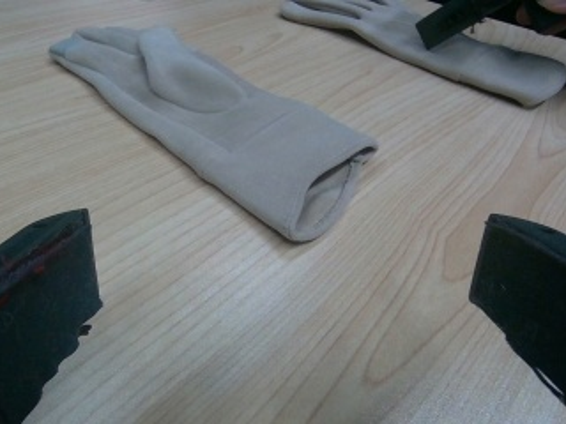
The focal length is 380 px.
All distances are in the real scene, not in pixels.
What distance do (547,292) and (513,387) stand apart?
0.07m

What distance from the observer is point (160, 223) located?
0.16 meters

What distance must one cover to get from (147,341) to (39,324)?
2.61 inches

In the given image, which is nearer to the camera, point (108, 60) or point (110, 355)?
point (110, 355)

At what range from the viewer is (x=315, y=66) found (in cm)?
29.7

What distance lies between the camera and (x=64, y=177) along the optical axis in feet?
0.58

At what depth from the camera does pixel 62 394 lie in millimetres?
107

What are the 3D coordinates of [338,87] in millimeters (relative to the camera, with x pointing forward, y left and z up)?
(276, -39, 89)

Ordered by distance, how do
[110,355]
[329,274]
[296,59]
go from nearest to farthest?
[110,355] < [329,274] < [296,59]

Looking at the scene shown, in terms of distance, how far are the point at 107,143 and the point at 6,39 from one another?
0.586ft

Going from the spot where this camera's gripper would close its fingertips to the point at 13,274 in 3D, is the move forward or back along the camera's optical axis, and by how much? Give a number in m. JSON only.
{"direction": "back", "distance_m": 0.057}

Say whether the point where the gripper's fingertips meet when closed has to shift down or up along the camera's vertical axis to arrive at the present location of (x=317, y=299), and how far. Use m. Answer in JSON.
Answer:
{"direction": "down", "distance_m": 0.026}

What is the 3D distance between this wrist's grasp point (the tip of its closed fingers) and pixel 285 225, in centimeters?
4.8

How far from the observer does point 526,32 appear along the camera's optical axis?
399mm

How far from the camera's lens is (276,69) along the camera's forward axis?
0.941 feet

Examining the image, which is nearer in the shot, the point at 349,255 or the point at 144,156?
the point at 349,255

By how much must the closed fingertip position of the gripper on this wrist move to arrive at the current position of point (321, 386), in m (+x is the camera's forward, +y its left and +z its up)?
(0.008, -0.012, -0.048)

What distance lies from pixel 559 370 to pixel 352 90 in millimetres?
231

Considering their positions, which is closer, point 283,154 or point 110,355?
point 110,355

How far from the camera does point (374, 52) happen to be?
32.9 centimetres

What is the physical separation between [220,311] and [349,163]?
0.11 meters

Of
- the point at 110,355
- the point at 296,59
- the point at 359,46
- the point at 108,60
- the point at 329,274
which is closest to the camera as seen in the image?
the point at 110,355

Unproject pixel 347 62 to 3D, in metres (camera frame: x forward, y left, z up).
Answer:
(0.308, -0.050, 0.118)

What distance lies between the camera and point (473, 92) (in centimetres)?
29.1

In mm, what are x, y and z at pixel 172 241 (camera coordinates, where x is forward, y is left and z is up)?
(156, 46, -12)

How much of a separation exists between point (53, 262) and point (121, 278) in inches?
3.10

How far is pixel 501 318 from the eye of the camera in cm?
8.6
